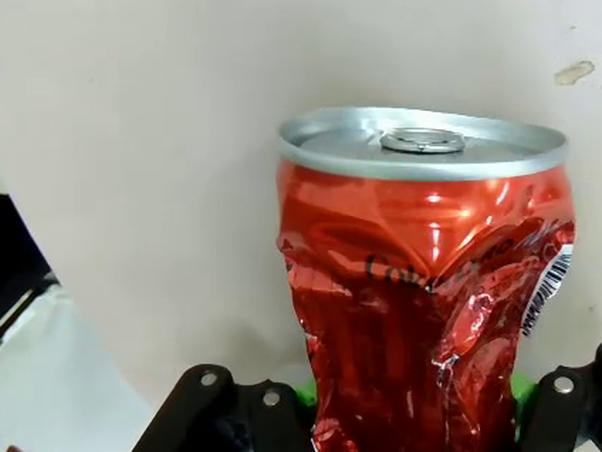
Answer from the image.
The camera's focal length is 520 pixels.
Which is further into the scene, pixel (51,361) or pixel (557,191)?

pixel (51,361)

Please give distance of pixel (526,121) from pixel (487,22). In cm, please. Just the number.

2.6

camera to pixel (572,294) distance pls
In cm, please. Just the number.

13.5

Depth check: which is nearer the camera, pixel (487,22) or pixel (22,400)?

pixel (487,22)

